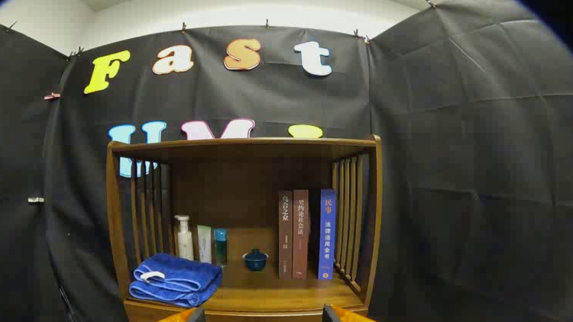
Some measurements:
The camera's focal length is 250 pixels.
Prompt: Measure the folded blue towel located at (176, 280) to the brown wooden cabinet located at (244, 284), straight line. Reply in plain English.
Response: The folded blue towel located at (176, 280) and the brown wooden cabinet located at (244, 284) are 18.5 centimeters apart.

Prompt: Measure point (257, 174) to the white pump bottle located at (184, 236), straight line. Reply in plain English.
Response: Point (257, 174) and the white pump bottle located at (184, 236) are 31.8 centimeters apart.

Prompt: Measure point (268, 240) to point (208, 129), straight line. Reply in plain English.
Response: Point (268, 240) and point (208, 129) are 70.4 centimeters apart.

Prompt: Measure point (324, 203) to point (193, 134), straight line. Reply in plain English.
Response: Point (324, 203) and point (193, 134) are 81.1 centimeters apart.

